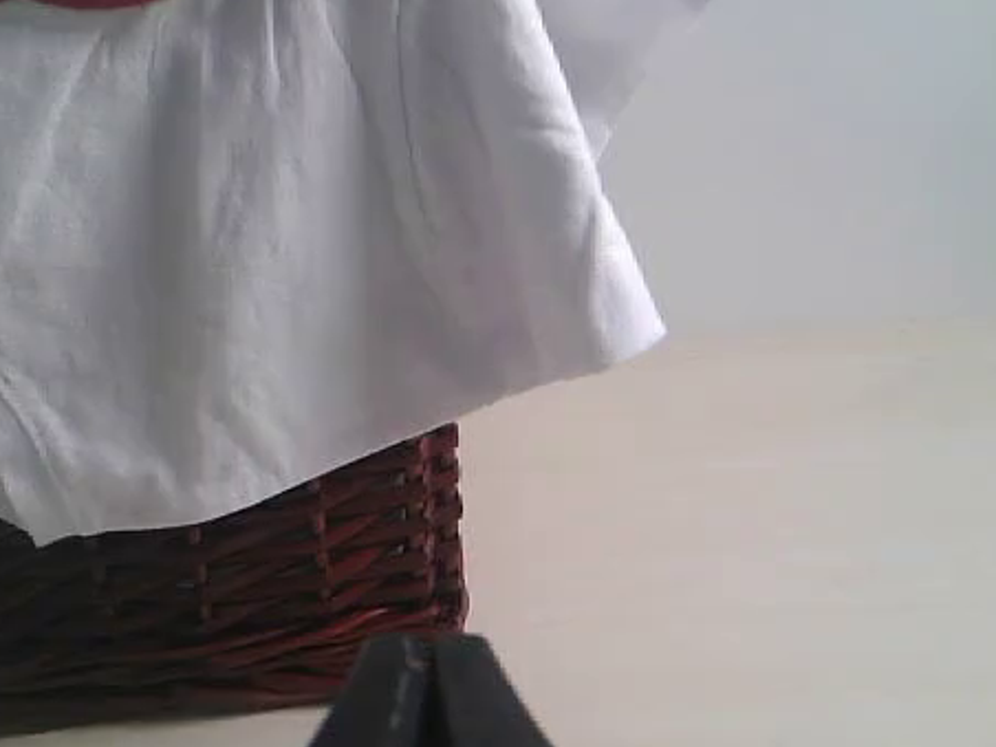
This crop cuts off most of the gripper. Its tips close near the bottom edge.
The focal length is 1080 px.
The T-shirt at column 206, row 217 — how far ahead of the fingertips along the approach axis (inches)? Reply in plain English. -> Approx. 8.8 inches.
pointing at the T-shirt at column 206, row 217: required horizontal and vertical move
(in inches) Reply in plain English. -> 2.5 inches left and 0.6 inches up to line up with the T-shirt at column 206, row 217.
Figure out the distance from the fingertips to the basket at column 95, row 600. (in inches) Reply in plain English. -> Distance is 12.2 inches.
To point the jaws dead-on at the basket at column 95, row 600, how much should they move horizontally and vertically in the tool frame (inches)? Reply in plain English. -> The alignment correction needed for the basket at column 95, row 600 in the tool frame is 4.7 inches left and 5.1 inches down.
